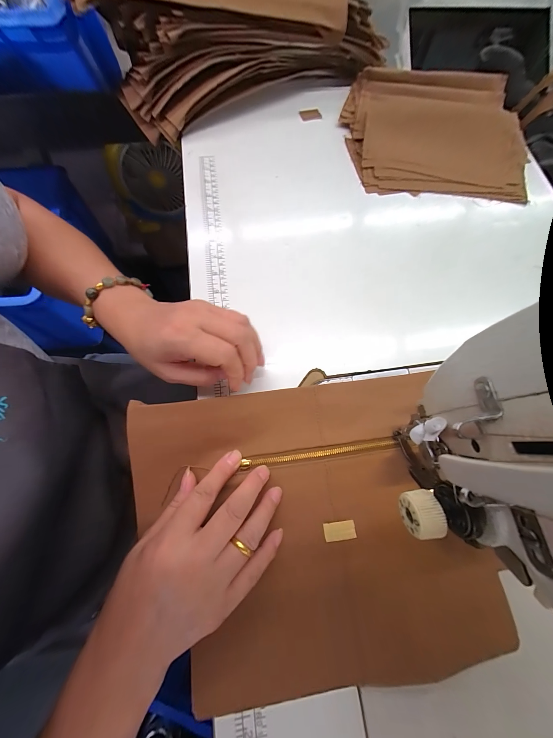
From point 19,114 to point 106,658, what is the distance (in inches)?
30.16

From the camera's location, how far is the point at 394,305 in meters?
0.690

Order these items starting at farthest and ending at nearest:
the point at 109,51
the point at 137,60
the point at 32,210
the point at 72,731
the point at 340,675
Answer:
the point at 109,51
the point at 137,60
the point at 32,210
the point at 340,675
the point at 72,731

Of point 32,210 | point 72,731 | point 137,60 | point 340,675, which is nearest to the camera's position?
point 72,731

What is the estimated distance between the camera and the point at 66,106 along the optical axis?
412mm

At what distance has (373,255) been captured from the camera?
0.614 meters

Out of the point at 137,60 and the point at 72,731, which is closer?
the point at 72,731

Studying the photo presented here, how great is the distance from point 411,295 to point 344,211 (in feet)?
0.961

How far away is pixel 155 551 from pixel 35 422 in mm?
143

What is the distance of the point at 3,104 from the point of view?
40.1 cm

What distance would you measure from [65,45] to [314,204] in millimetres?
418

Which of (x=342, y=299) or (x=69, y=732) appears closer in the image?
(x=69, y=732)

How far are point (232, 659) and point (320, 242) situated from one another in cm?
67.1

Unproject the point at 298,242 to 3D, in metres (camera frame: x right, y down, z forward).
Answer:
(0.052, -0.301, 0.585)

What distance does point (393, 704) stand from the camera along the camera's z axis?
0.188 meters

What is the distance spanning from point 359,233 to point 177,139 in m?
0.397

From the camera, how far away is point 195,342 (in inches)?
7.75

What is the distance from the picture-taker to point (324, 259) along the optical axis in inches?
24.42

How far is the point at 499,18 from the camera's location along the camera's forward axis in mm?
550

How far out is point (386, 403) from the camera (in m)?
0.258

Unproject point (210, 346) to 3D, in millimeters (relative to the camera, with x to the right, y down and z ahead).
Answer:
(-53, -18, 199)

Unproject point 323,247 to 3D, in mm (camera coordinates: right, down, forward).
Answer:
(113, -294, 595)
